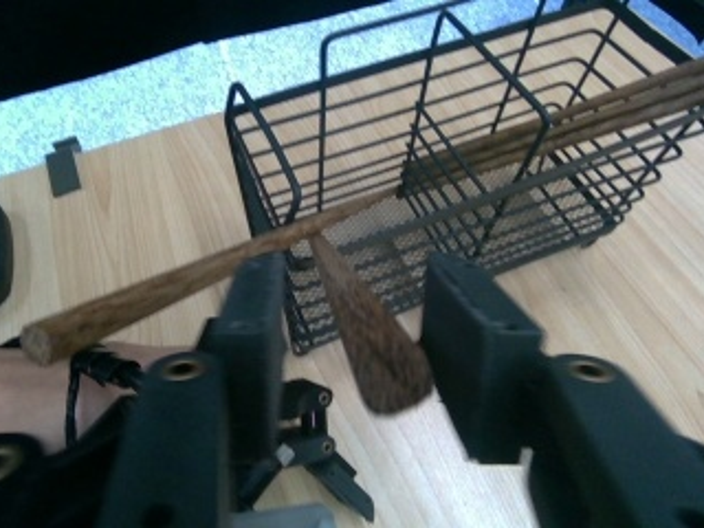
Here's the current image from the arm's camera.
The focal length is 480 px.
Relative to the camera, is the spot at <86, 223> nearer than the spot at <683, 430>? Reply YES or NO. NO
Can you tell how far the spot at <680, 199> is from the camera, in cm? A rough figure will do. 35
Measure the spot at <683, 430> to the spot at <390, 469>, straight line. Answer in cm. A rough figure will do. 16
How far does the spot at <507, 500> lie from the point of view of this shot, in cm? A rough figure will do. 25
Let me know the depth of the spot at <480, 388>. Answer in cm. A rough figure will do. 8
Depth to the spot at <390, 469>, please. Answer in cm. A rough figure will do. 25
